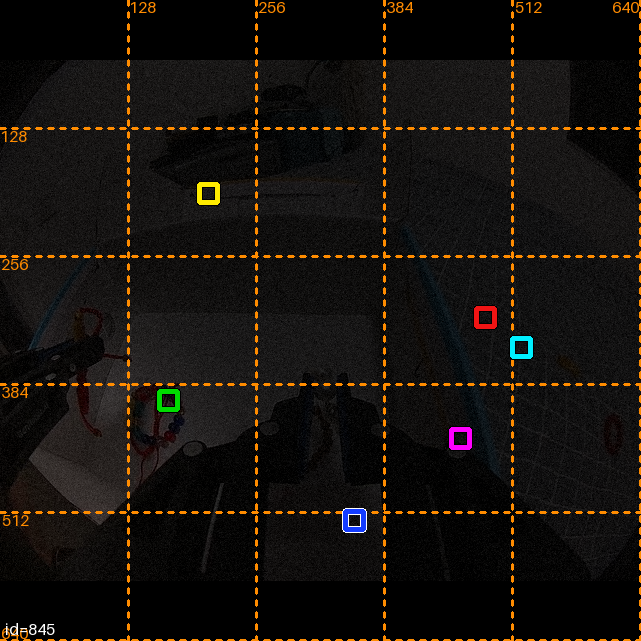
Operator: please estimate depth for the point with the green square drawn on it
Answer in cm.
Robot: 19.6
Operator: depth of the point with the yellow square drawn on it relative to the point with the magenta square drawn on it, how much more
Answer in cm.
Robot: 28.4
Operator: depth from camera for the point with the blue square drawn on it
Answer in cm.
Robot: 14.3
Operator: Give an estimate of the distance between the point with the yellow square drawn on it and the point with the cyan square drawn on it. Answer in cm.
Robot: 57.6
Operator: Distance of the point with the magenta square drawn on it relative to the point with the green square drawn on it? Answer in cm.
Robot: 24.2
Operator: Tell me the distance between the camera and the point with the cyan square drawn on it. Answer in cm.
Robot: 26.3
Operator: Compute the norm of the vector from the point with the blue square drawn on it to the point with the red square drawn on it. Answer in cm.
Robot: 29.7
